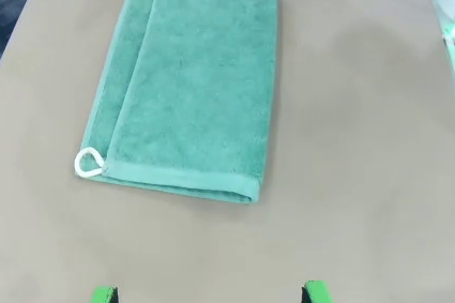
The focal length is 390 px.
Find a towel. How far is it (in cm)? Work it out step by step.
Location: (184, 78)
Edges: (108, 58), (274, 83)
Span in pixels = √((274 − 108)² + (83 − 58)²) = 168 px
True span ≈ 19.1 cm
Distance from the camera = focal length × true span / span in pixels = 390 × 19.1 / 168 = 44.3 cm
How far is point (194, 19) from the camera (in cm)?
44.0
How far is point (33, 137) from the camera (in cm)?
38.1
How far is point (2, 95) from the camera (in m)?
0.392
